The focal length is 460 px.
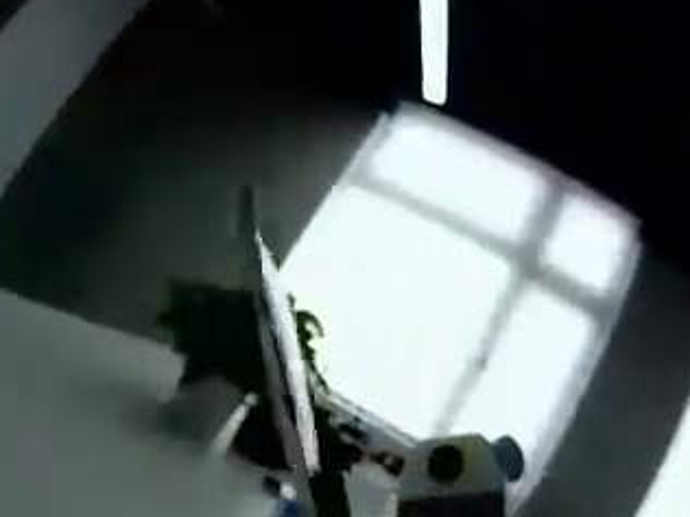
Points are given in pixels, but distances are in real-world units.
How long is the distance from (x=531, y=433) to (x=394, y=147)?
175.4cm

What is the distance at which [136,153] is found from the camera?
2.676m

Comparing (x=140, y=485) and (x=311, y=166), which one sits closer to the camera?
(x=140, y=485)

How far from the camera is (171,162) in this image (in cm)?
266.1

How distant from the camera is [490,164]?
8.551 ft

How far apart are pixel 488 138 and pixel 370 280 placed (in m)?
1.159

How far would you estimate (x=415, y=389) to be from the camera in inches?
86.72

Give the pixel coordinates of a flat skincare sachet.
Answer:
[276, 350]

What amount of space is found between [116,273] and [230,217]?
74.2 cm

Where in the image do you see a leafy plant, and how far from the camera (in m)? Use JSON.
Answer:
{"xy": [206, 334], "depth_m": 0.867}

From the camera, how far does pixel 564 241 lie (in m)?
2.402

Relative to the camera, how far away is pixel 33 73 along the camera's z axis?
1961mm

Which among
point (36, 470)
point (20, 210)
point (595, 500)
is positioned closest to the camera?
point (36, 470)

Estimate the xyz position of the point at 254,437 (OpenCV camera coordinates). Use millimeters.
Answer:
(-196, 388, 942)

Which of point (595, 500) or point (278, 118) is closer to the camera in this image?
point (595, 500)

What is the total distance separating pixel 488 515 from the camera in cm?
25.3

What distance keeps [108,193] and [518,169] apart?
2.468m

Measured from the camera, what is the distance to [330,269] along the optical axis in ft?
8.083

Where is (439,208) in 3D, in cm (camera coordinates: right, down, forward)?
(52.5, -28.6, 252.9)
